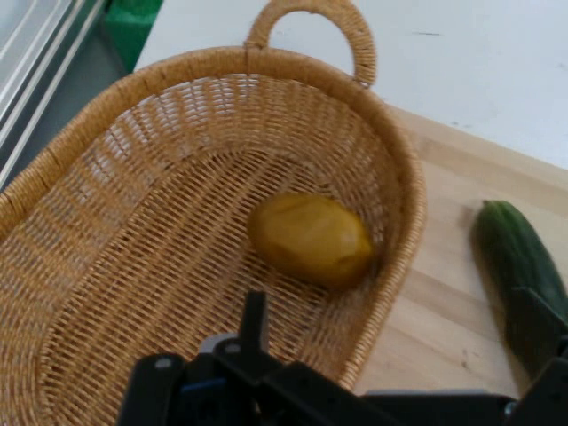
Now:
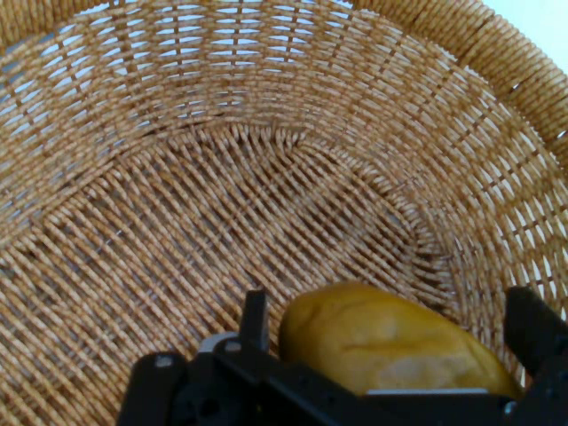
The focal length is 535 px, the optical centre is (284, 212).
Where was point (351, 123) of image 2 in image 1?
[269, 132]
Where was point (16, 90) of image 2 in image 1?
[98, 161]
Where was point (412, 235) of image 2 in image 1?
[314, 177]
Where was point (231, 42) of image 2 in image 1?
[194, 110]
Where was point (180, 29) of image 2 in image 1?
[167, 111]
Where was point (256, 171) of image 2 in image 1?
[225, 170]
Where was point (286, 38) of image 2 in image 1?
[221, 100]
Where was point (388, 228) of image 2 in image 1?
[301, 178]
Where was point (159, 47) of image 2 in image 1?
[159, 123]
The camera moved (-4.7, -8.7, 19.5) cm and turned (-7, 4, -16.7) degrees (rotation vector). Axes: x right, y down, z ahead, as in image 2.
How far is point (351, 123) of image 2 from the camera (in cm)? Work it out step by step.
In image 1: (269, 132)
Lens distortion: small
Without the rotation = (269, 132) rotated by (7, -4, 16.7) degrees = (265, 58)
Parallax in x = 265 - 351 = -86 px
Pixels from centre = 265 - 284 = -19 px
Depth = (focal length · move right - pixels from centre · move ahead) / parallax = (535 · (-4.7) - (-19) · 19.5) / (-86) = (-2514.5 - (-370.5)) / (-86) = -2144 / (-86) = 24.9 cm
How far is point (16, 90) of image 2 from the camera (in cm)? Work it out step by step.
In image 1: (98, 161)
Lens distortion: small
Without the rotation = (98, 161) rotated by (7, -4, 16.7) degrees = (84, 32)
Parallax in x = 84 - 16 = 68 px
Pixels from centre = 84 - 284 = -200 px
Depth = (focal length · move right - pixels from centre · move ahead) / parallax = (535 · (-4.7) - (-200) · 19.5) / 68 = (-2514.5 - (-3900)) / 68 = 1385.5 / 68 = 20.4 cm
